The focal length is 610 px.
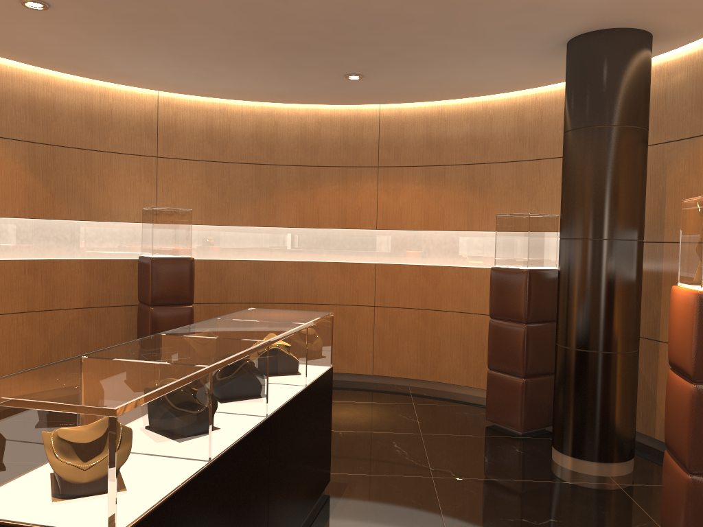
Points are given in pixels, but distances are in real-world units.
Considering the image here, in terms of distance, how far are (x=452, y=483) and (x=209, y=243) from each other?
409 cm

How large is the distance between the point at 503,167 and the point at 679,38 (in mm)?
2214

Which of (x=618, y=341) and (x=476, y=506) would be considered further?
(x=618, y=341)

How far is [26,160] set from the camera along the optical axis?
5909mm

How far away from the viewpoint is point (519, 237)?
550cm

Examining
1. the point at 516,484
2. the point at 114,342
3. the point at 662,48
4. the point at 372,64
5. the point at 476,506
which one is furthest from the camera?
the point at 114,342

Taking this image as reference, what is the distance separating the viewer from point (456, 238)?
22.6 feet

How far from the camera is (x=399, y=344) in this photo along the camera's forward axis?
7.22m

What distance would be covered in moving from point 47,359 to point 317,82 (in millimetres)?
3919

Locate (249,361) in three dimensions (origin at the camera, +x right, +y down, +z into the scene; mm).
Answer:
(-452, 437, 2698)

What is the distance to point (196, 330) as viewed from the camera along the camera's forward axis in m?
3.21

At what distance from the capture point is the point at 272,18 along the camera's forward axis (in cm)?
441

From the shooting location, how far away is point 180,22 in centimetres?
454

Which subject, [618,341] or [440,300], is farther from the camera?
[440,300]

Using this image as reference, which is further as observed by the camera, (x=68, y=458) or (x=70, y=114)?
(x=70, y=114)

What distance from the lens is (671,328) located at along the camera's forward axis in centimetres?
354

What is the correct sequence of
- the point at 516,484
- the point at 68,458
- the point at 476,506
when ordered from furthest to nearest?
1. the point at 516,484
2. the point at 476,506
3. the point at 68,458

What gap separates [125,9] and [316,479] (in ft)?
11.4

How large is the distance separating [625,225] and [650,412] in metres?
1.80

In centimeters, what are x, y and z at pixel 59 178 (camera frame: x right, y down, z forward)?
(-296, -86, 617)

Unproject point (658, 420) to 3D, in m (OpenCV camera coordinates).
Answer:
(2.58, 1.32, 5.12)

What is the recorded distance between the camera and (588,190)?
14.9 feet

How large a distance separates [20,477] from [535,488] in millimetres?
3504
